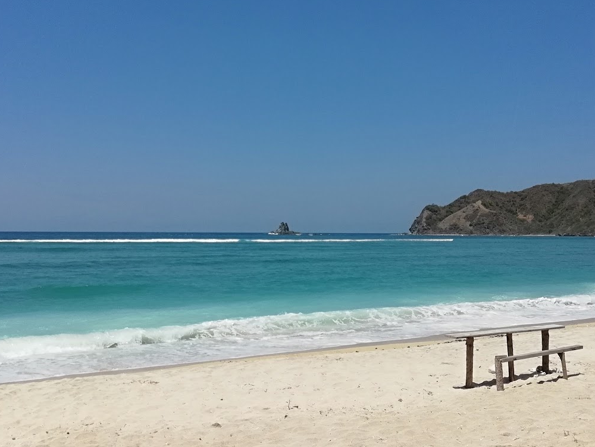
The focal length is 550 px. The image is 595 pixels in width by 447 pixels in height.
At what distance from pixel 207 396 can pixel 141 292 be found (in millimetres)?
17050

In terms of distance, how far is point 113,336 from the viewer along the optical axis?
15.2 meters

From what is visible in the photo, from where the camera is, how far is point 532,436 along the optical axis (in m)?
6.33

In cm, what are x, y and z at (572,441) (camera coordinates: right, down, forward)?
(311, 248, 597)

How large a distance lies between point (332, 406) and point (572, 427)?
3.34 metres

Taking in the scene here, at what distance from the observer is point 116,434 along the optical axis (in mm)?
7157

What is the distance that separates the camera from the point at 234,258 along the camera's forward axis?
170 ft

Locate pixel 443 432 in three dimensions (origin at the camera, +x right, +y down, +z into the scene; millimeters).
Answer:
(1862, 2671, 6767)

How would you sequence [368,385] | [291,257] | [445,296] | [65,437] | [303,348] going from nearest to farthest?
[65,437] → [368,385] → [303,348] → [445,296] → [291,257]

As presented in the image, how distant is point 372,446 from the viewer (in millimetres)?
6395

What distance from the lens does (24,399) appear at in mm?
9025

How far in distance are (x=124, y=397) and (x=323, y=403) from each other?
337 centimetres

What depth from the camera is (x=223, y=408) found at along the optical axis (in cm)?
827

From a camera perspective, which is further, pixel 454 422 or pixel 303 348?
pixel 303 348

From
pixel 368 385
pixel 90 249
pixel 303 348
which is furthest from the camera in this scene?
pixel 90 249

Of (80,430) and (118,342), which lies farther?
(118,342)

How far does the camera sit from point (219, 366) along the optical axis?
11501 millimetres

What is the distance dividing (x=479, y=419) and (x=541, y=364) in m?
4.48

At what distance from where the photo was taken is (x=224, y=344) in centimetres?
1473

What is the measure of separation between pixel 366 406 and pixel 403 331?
333 inches

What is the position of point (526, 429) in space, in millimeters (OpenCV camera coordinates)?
(2869, 2589, 6640)

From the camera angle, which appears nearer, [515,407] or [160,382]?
[515,407]

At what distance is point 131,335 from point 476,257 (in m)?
48.1
